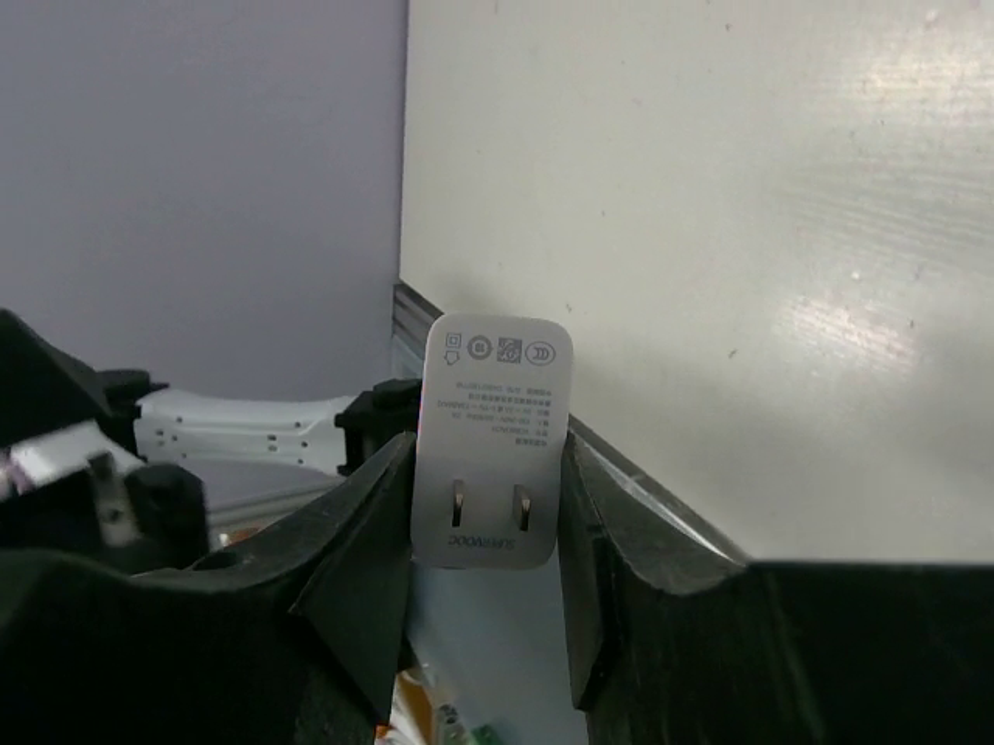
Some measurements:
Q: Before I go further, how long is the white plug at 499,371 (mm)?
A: approx. 53 mm
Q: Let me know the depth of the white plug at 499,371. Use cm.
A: approx. 13.0 cm
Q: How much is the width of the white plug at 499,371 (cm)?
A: approx. 3.0 cm
